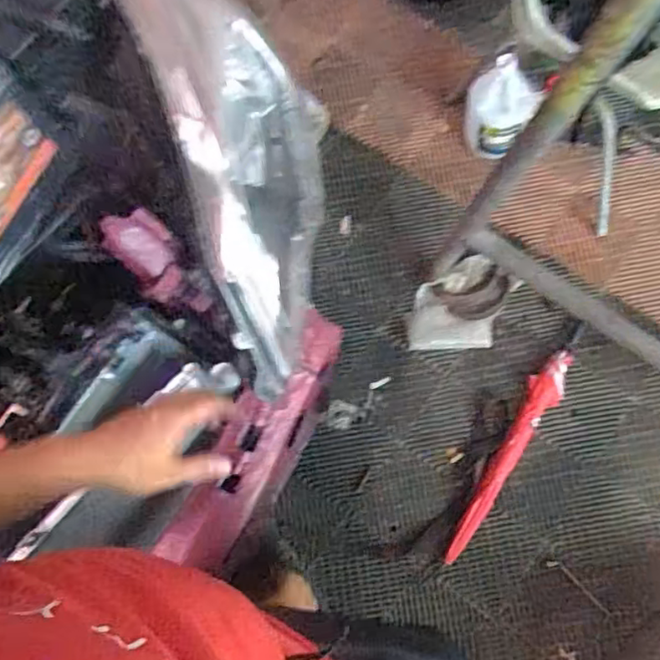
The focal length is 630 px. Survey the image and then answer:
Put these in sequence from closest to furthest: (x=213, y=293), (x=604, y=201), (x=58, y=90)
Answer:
1. (x=213, y=293)
2. (x=58, y=90)
3. (x=604, y=201)

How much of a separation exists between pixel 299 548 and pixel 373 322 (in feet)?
1.885

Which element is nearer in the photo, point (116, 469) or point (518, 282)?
point (116, 469)

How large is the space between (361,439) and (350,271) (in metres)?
0.432

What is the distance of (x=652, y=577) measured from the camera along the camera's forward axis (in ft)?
4.278

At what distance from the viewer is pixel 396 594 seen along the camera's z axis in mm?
1426

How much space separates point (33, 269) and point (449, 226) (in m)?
0.971

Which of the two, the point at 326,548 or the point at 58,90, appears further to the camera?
the point at 326,548

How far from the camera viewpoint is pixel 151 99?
1002 millimetres

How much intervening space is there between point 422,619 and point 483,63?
1.430 meters

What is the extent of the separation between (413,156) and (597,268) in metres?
0.574

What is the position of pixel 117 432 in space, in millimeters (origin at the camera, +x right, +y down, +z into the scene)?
(-191, 95, 595)

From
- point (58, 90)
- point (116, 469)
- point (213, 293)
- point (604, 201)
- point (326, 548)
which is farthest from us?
point (604, 201)

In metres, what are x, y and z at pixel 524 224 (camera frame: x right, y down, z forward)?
(0.537, -0.287, 1.715)

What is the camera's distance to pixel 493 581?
139.5cm

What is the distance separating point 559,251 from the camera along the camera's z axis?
64.12 inches

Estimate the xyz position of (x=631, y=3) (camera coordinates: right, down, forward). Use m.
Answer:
(0.310, -0.332, 0.644)

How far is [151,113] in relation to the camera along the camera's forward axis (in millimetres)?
1016

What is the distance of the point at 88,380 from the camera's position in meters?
0.894

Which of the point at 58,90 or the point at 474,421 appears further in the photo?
the point at 474,421

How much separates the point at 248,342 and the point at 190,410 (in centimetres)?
25.2

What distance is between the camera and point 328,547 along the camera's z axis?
1428 mm

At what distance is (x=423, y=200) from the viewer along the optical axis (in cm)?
168.1
